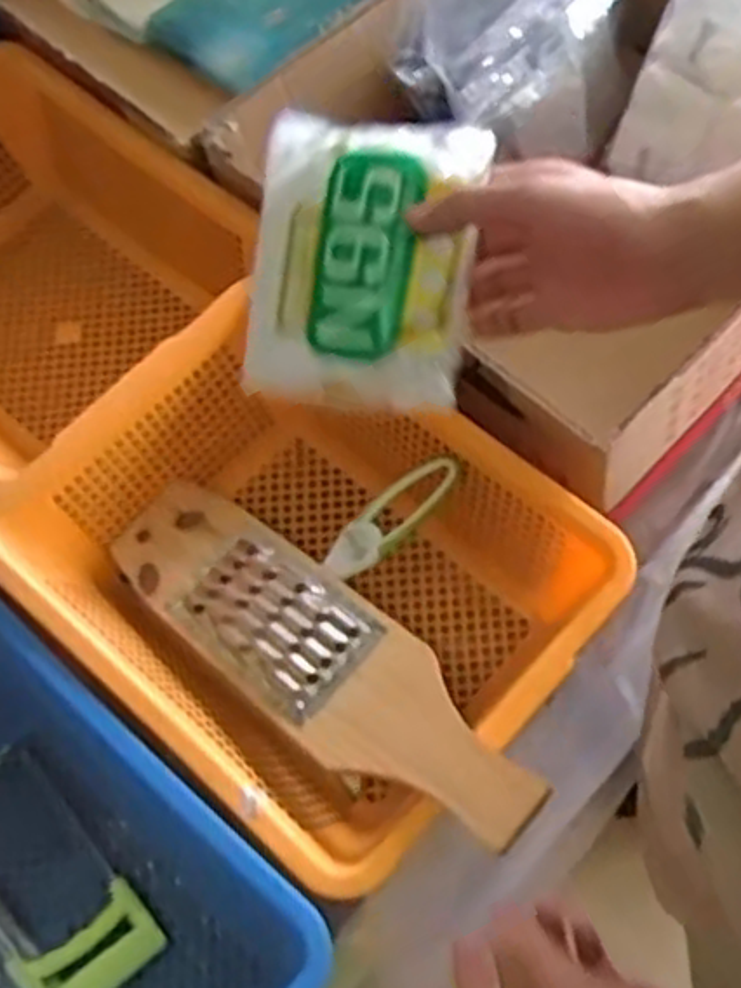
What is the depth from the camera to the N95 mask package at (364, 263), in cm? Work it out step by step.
Opposite edges: (384, 123), (347, 408)
True span parallel to the image plane ≈ 14.6 cm
Span in the image = sqrt((384 - 347)^2 + (408 - 123)^2) = 287 px
Focal length ≈ 1070 px
Distance from the camera = focal length * true span / span in the image = 1070 * 14.6 / 287 = 54.4 cm
